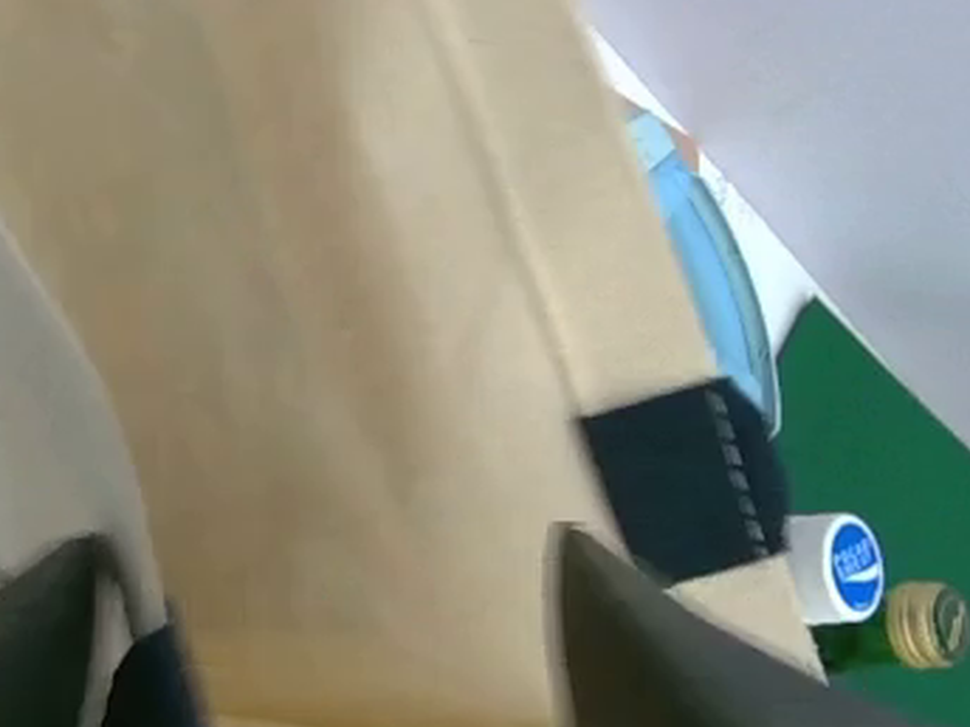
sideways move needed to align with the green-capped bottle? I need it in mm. 195 millimetres right.
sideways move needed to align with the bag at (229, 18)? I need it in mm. 23 millimetres left.
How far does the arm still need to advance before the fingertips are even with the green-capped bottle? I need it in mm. About 98 millimetres.
